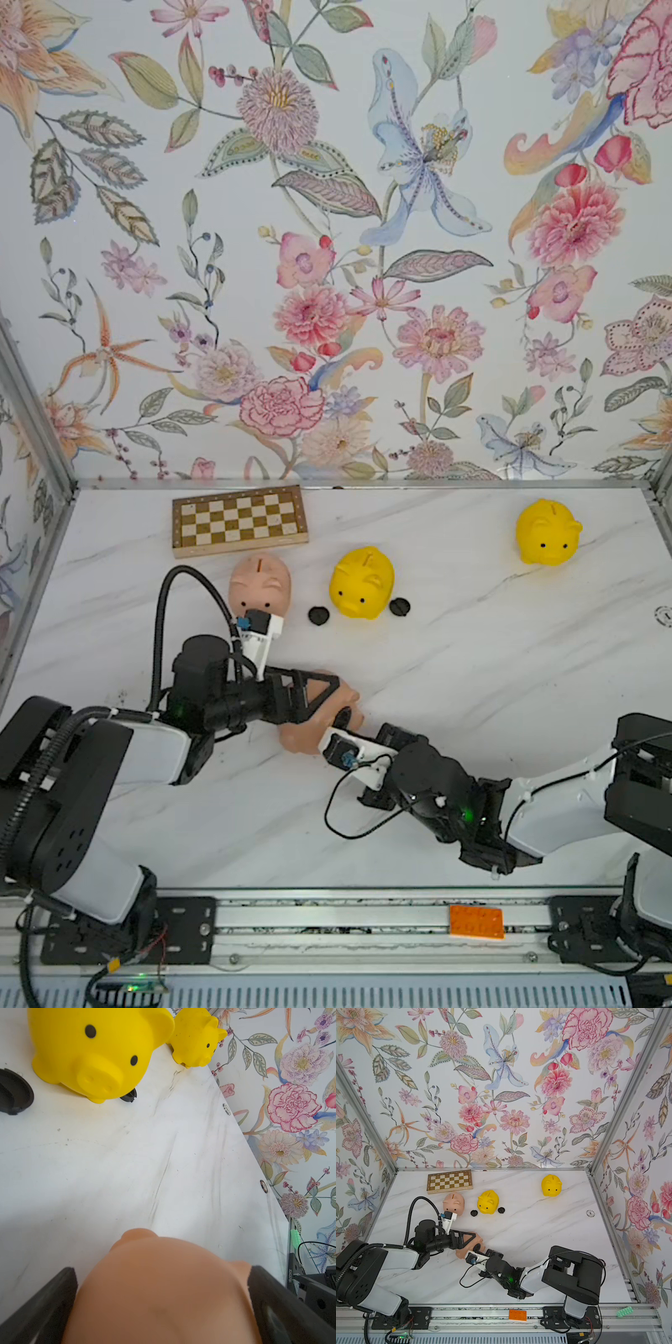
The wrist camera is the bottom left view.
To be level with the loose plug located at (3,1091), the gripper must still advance 8.7 centimetres.
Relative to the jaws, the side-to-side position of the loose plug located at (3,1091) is 11.8 centimetres to the left.
